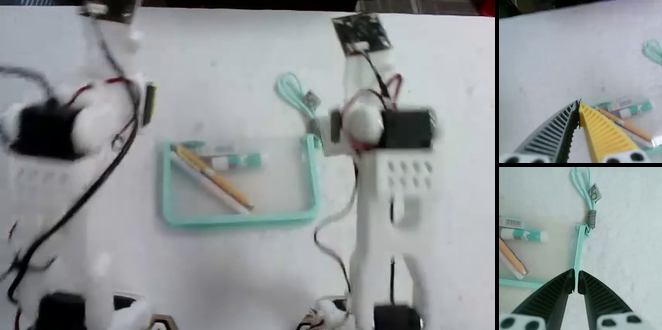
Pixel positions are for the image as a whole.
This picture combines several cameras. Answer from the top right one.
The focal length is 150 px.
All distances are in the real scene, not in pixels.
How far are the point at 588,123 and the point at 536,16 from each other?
388 mm

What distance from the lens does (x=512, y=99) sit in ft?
1.18

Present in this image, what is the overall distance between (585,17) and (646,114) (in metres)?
0.28

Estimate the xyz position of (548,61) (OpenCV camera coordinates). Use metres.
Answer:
(-0.079, -0.048, 0.378)

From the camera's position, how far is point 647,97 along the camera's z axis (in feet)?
1.09

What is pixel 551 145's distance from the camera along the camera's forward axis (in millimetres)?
87

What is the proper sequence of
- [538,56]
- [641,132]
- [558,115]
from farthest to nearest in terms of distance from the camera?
1. [538,56]
2. [641,132]
3. [558,115]

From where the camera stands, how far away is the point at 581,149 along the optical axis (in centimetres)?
31.3

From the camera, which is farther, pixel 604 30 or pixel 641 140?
pixel 604 30

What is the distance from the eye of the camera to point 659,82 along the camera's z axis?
13.36 inches

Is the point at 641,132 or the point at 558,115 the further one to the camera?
the point at 641,132

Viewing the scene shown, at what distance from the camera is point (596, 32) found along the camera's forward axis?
0.39 metres

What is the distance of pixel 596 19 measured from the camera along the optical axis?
0.40m

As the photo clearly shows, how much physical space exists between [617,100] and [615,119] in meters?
0.04

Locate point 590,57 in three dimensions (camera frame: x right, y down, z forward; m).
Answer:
(0.024, -0.059, 0.372)

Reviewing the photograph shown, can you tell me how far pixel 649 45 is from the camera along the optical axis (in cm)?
36.7

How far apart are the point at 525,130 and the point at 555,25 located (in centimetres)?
26.5
